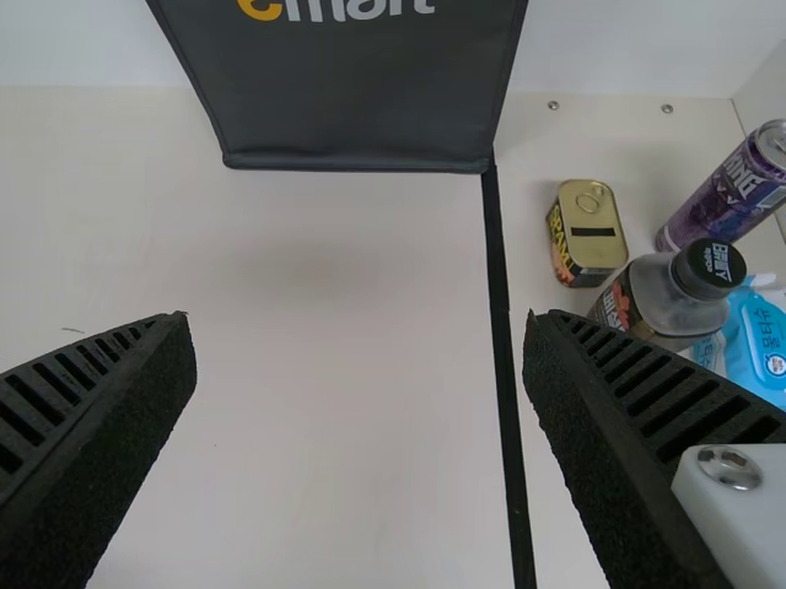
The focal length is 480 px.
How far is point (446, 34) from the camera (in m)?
0.394
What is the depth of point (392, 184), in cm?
53.5
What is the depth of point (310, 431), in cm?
42.4
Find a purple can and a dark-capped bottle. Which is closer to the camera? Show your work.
Purple can: at (731, 190), depth ~ 40.8 cm
Dark-capped bottle: at (669, 296), depth ~ 34.4 cm
Compare the depths: 34.4 < 40.8
Answer: dark-capped bottle
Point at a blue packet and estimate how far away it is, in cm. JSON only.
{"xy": [759, 344], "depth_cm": 37.4}
